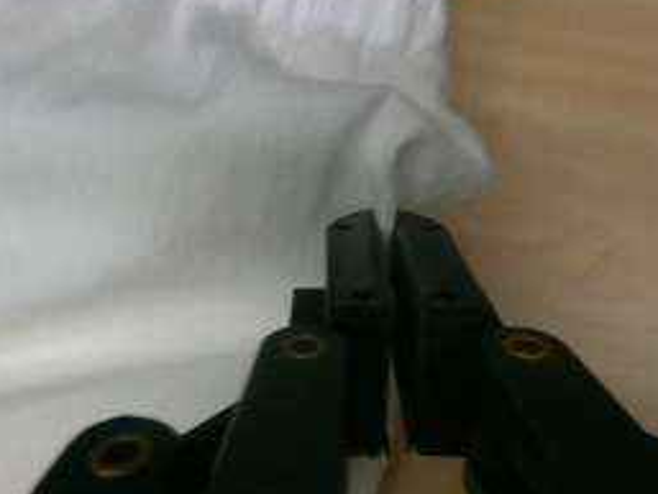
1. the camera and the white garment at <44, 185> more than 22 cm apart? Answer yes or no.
No.
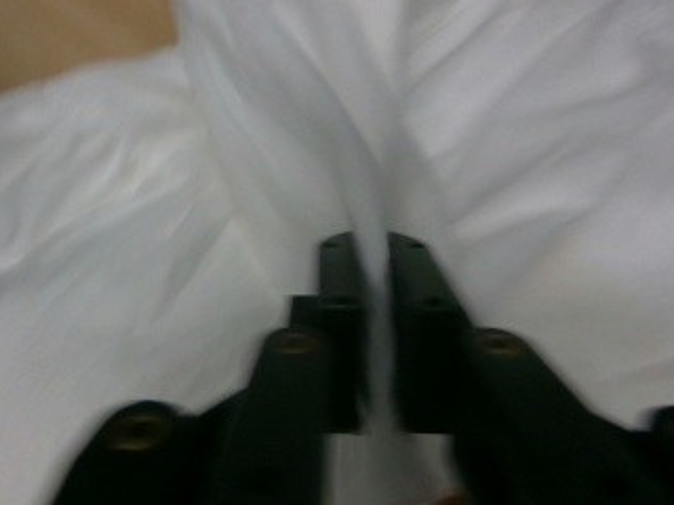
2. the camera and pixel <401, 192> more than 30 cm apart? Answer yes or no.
No.
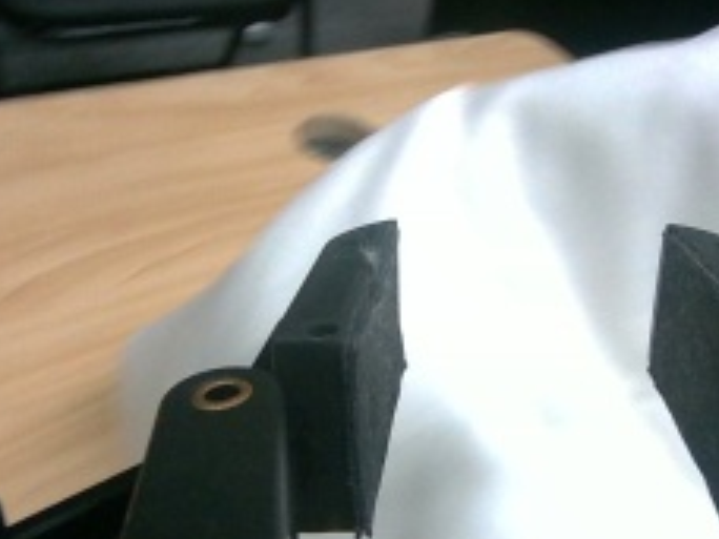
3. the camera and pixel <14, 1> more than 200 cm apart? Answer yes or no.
No.
